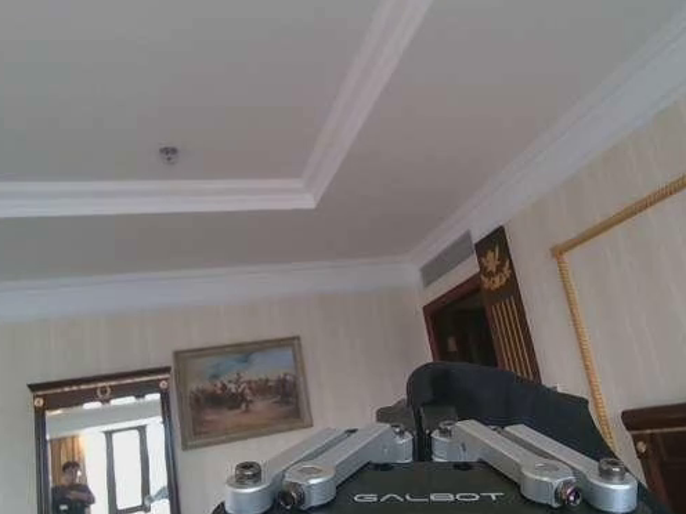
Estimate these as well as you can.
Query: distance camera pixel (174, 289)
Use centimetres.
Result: The depth is 354.3 centimetres.
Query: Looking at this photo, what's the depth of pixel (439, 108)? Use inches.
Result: The depth is 86.4 inches.
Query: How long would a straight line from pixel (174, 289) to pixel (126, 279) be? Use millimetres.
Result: It's about 289 millimetres.
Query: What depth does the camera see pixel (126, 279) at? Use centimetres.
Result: I'd estimate 347.6 centimetres.
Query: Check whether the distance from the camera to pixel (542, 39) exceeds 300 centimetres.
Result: Nope
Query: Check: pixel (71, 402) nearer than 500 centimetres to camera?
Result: Yep
